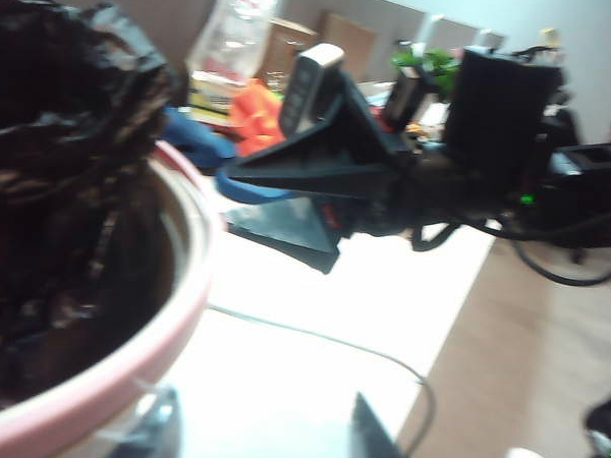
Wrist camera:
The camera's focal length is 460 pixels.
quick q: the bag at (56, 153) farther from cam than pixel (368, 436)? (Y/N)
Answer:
Y
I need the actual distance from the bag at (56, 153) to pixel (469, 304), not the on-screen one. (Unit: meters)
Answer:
2.344 m
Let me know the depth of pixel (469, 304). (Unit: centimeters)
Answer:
227.8 cm
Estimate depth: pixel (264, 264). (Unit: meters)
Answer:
0.682 m
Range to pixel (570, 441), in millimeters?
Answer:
1690 mm
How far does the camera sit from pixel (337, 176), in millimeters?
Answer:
242 mm
